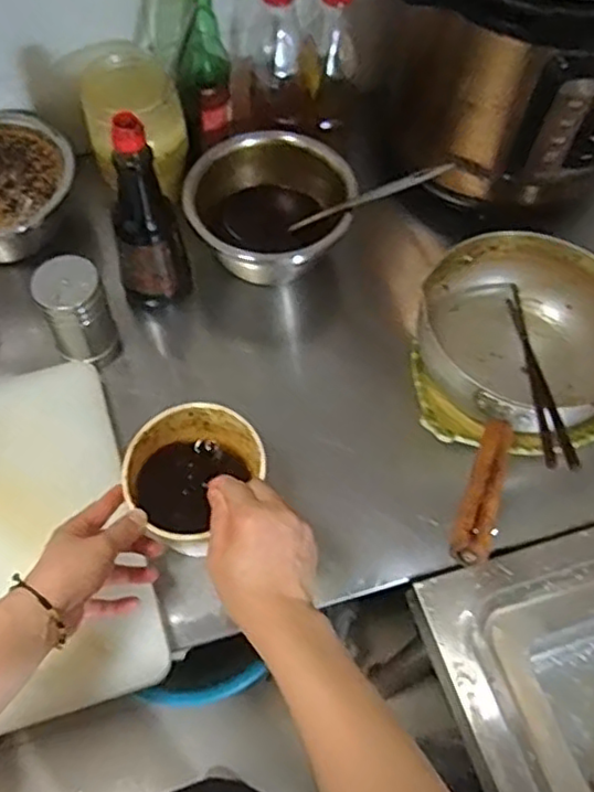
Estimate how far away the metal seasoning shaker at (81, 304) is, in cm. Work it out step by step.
Edges: (53, 257), (103, 364)
Actual size ≈ 11.5 cm
Apparent size = sqrt((103 - 53)^2 + (364 - 257)^2) = 118 px
Focal length ≈ 710 px
Distance from the camera = focal length * actual size / apparent size = 710 * 11.5 / 118 = 69.2 cm
